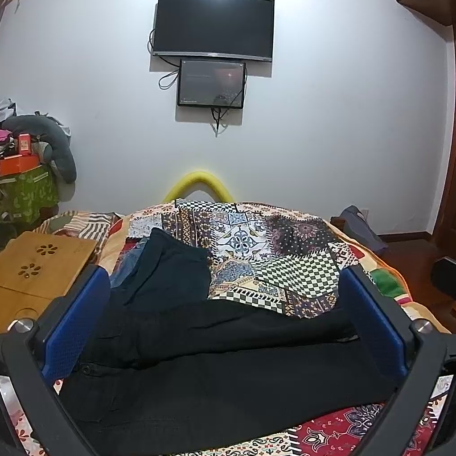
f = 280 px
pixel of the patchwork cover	267,250
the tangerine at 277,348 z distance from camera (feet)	not visible
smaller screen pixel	211,84
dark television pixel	213,26
